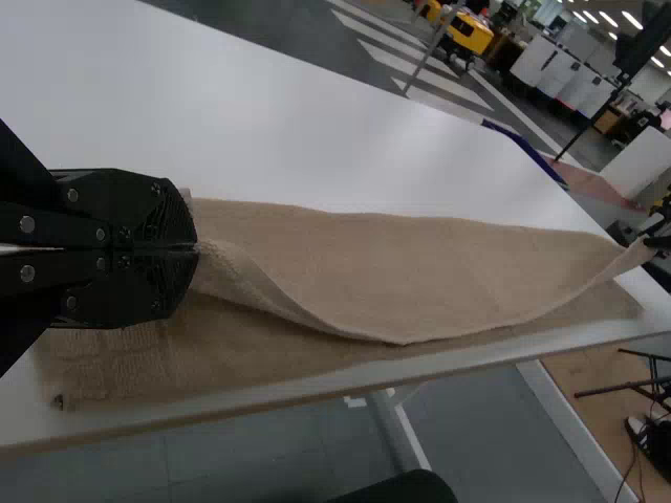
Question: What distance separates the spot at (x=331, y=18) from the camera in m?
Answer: 5.12

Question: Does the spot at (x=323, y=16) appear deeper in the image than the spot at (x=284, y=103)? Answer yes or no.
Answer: yes

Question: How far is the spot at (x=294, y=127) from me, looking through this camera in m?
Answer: 0.54

